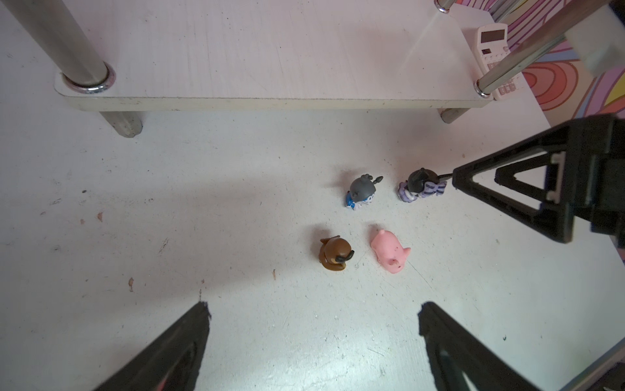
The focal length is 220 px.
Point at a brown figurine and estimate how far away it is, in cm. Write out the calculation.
Location: (337, 251)
Opposite edges: (336, 236), (336, 270)
Span in the image = 270 − 236 = 34 px
Real span ≈ 3.3 cm
Distance from the camera = focal length × real span / span in the image = 220 × 3.3 / 34 = 21.4 cm
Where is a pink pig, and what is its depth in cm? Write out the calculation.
Location: (391, 254)
Opposite edges: (379, 263), (398, 241)
Span in the image = √((398 − 379)² + (263 − 241)²) = 29 px
Real span ≈ 3.2 cm
Distance from the camera = focal length × real span / span in the image = 220 × 3.2 / 29 = 24.3 cm
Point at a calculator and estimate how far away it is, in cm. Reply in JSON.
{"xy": [491, 49], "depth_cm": 47.4}
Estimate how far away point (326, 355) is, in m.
0.22
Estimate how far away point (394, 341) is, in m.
0.24
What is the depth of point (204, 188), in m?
0.23
